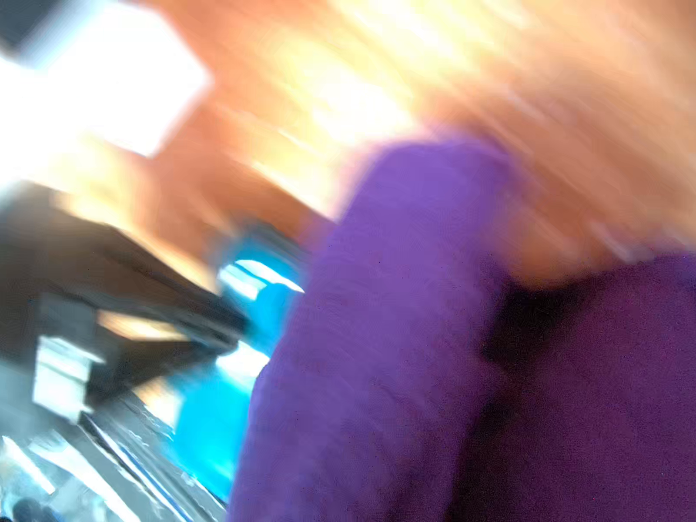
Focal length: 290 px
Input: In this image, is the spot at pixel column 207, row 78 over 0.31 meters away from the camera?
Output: Nope
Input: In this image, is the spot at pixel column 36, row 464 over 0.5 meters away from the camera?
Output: Nope
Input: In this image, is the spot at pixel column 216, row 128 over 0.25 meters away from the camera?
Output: Nope
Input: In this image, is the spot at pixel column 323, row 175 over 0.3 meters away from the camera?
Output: Nope
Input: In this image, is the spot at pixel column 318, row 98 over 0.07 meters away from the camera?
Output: Yep
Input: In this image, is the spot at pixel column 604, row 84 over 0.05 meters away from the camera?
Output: Yep
